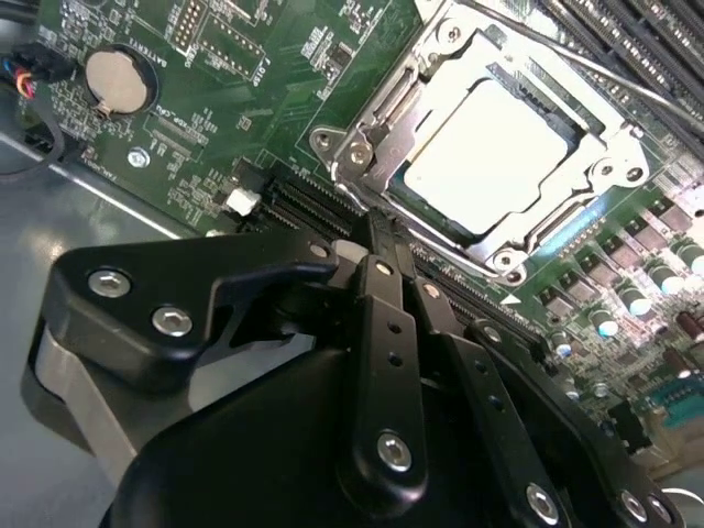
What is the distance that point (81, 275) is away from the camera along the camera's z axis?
6.9 cm

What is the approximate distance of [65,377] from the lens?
0.07 m

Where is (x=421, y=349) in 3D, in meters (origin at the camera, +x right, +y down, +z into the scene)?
(0.017, 0.021, 0.106)

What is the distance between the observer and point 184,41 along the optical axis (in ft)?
0.45

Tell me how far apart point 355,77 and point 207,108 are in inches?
2.06

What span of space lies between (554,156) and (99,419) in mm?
143

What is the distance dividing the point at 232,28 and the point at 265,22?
0.42 inches

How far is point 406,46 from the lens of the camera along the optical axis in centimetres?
13.4

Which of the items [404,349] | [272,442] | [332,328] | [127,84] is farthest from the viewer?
[127,84]

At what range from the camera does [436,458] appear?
0.07 metres

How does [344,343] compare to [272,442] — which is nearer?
[272,442]

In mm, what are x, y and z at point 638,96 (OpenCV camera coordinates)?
(90, -52, 135)

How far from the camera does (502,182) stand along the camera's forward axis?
0.15 metres

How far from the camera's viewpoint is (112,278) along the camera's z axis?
72mm

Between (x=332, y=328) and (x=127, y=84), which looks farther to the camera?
(x=127, y=84)

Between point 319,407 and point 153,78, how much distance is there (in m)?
0.13

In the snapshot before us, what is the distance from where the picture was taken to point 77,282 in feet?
0.22

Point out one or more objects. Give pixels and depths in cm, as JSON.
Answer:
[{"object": "cpu cover", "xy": [378, 117], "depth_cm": 14.1}, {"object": "coin battery", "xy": [116, 80], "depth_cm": 14.1}, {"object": "thin lever rod", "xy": [622, 80], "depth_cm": 13.3}]
